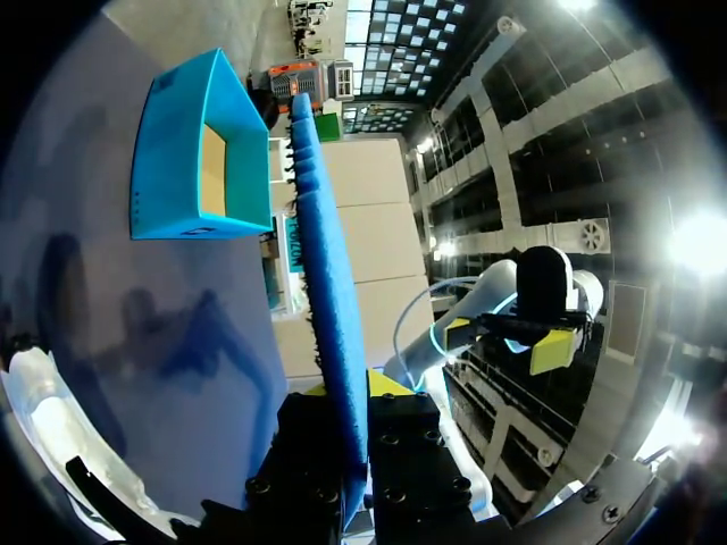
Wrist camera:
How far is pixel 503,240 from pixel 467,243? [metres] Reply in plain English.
Around 1.27 m, point to point.
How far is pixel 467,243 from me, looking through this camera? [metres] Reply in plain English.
Approximately 5.64 m.
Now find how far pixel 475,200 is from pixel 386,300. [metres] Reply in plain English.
~4.46 m
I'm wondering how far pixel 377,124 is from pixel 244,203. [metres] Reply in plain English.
Somewhere around 7.89 m.
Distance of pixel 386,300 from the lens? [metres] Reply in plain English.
I'd estimate 2.24 m.
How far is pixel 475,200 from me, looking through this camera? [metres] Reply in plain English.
Estimated at 5.21 m.
